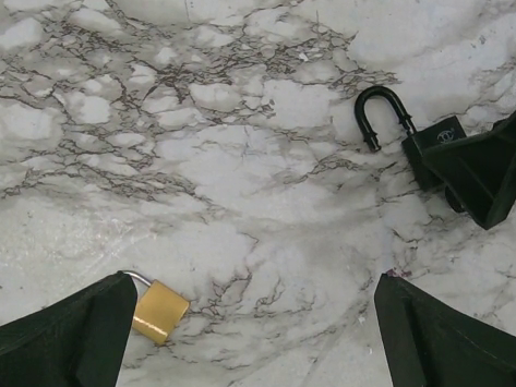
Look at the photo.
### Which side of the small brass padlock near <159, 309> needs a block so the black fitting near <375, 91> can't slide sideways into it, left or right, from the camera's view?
right

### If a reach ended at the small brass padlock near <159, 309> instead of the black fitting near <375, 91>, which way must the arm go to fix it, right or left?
right

